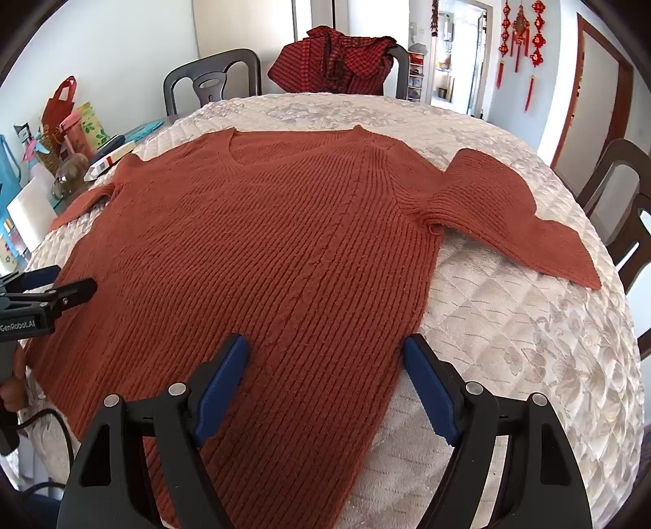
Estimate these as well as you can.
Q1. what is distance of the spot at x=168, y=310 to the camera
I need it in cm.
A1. 11

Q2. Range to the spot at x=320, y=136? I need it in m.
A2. 0.26

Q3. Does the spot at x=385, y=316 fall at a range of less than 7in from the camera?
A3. yes

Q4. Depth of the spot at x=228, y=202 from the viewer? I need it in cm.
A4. 18

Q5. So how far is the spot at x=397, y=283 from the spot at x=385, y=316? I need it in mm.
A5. 21

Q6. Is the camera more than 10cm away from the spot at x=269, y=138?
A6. yes

